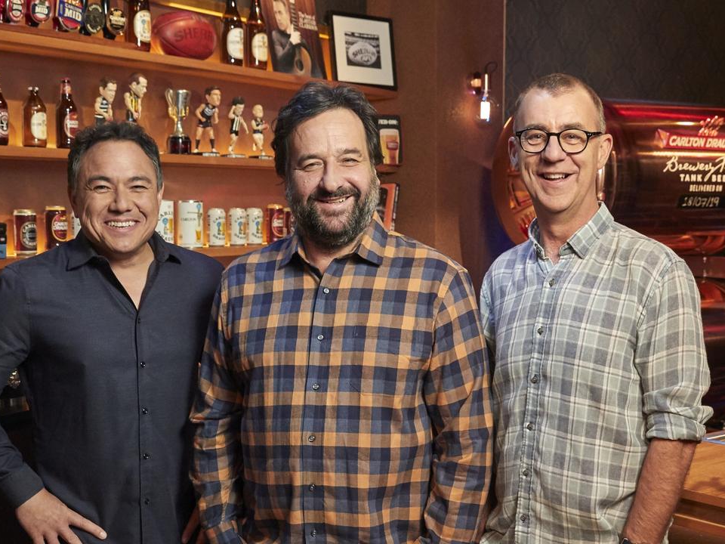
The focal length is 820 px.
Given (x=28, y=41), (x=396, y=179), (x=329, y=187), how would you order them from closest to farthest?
(x=329, y=187), (x=28, y=41), (x=396, y=179)

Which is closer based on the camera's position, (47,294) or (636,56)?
(47,294)

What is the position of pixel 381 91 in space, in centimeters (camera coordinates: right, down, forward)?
(10, -99, 452)

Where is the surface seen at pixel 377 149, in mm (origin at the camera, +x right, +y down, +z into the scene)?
(30, -253, 1700)

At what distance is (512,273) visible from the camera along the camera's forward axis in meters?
1.85

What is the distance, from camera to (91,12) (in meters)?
3.20

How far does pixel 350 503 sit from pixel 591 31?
4.70 metres

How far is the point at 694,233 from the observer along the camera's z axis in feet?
14.1

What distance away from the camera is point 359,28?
14.6ft

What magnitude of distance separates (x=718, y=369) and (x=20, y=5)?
3713mm

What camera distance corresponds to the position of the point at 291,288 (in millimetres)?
1645

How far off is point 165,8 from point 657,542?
123 inches

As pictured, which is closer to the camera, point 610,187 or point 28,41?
point 28,41

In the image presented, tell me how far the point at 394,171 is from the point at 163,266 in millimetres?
2960

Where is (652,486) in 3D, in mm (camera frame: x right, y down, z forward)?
(538, 399, 1562)

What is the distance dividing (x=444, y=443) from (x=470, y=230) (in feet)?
10.7

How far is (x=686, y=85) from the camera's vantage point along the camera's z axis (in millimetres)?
5913

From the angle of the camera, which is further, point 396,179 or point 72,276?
point 396,179

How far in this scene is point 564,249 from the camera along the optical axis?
5.72 feet

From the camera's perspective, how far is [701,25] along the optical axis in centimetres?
594

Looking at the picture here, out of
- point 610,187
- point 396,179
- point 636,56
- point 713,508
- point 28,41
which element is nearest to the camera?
point 713,508

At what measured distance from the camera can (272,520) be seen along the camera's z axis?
161 centimetres

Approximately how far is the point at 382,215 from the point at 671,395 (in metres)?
3.05
